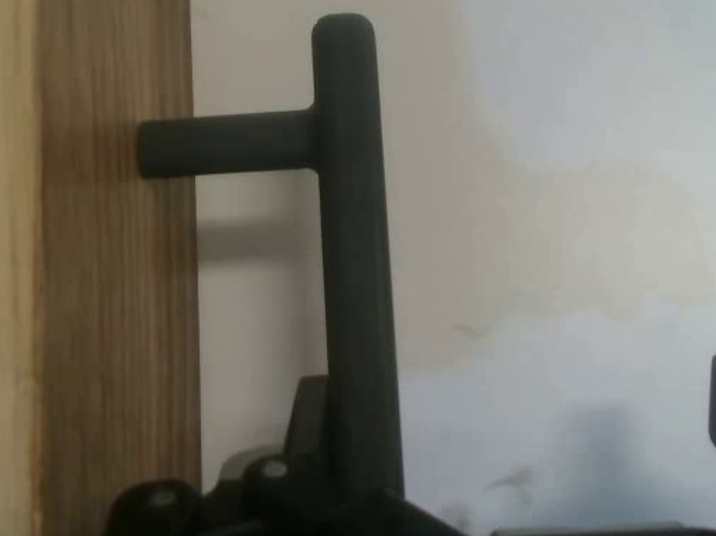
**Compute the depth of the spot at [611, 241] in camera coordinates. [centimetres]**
25.2 centimetres

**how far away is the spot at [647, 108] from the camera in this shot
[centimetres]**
25.8 centimetres

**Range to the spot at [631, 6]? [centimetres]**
26.4 centimetres

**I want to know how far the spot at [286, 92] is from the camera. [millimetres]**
268 millimetres

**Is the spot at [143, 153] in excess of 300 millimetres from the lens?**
no

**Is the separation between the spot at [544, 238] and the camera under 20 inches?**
yes

